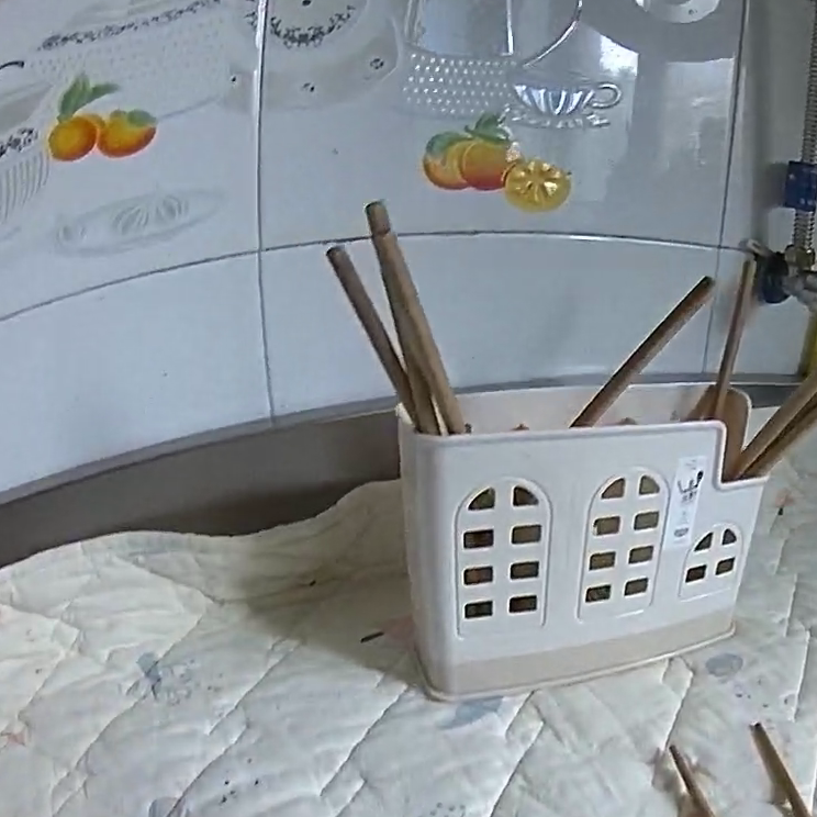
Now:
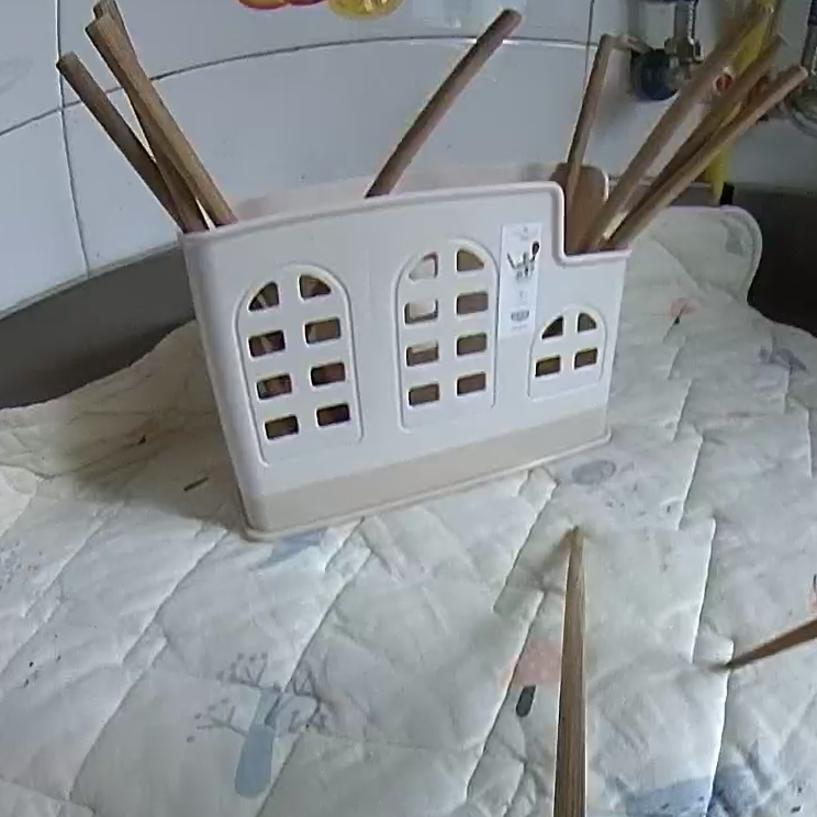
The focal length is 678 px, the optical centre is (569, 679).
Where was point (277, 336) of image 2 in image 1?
[487, 534]
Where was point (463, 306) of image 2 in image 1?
[639, 523]
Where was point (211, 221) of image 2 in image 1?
[444, 426]
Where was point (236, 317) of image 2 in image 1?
[456, 514]
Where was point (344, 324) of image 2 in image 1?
[544, 531]
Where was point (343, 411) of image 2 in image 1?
[531, 601]
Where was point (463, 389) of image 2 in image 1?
[629, 590]
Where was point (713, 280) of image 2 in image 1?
[811, 471]
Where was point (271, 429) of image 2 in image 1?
[469, 610]
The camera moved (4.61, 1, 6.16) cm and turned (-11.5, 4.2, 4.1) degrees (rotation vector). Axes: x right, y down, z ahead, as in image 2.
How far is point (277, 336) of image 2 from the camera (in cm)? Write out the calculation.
Match in image 1: (487, 534)
Lens distortion: too large to triangulate
Depth by eye ≈ 21.5 cm
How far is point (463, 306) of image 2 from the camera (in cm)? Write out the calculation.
Match in image 1: (639, 523)
Lens distortion: too large to triangulate
Depth by eye ≈ 24.2 cm
